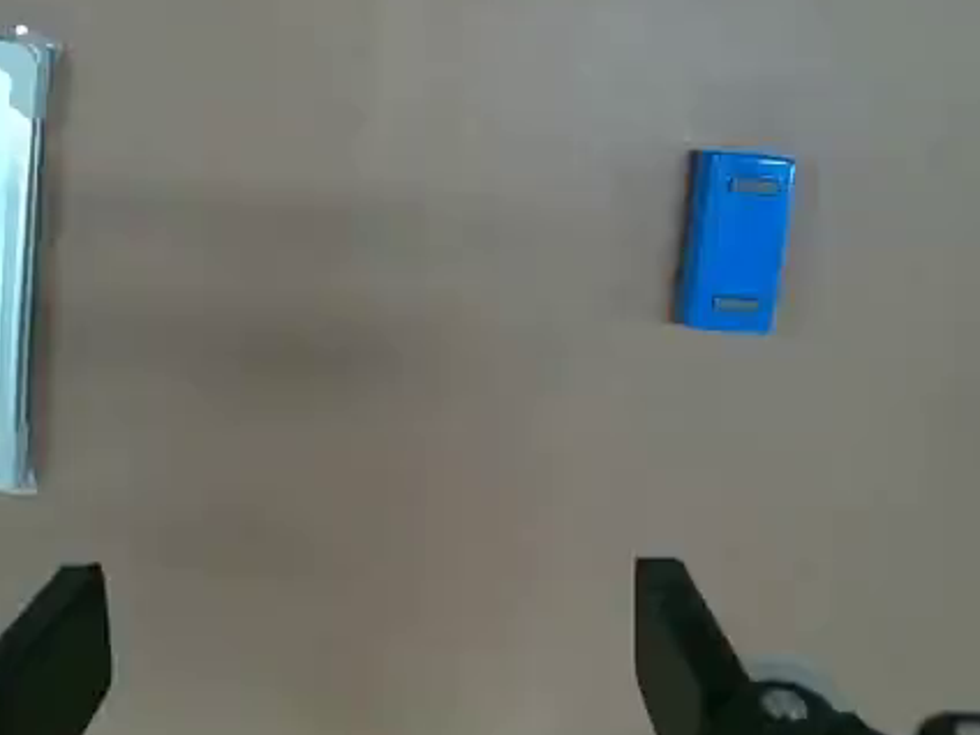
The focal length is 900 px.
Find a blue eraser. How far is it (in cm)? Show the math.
Location: (740, 188)
Edges: (725, 329), (744, 154)
Span in pixels = sqrt((744 - 725)^2 + (329 - 154)^2) = 176 px
Physical span: about 10.6 cm
Distance = focal length * physical span / span in pixels = 900 * 10.6 / 176 = 54.2 cm
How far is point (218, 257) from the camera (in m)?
0.58
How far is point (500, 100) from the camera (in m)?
0.56
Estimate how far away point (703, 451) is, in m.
0.59
